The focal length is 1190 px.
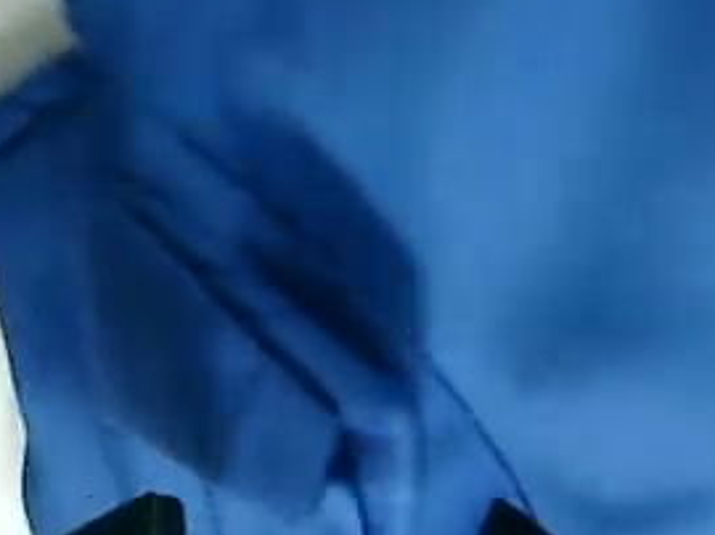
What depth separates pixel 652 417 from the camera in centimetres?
13.9

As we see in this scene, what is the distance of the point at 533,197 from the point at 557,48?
16 mm

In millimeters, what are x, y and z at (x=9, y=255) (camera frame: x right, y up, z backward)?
(-39, 1, -131)

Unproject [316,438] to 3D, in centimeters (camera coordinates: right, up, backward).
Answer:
(-0.5, -1.9, -13.5)

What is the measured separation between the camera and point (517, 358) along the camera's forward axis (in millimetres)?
136

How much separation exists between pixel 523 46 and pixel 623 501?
56 mm

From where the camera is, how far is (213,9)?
4.78 inches

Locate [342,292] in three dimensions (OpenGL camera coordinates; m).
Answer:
(-0.002, -0.003, -0.134)

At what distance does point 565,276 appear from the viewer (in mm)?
133

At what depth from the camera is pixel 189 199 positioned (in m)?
0.130

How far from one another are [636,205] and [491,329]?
0.020 metres

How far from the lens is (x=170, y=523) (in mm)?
131

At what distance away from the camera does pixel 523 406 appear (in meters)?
0.139

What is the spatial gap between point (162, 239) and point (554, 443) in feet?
0.168

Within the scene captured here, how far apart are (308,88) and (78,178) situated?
0.088ft

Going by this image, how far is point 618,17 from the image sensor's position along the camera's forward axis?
121 mm

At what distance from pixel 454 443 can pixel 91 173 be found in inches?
2.07

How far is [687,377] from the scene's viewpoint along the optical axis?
0.449ft
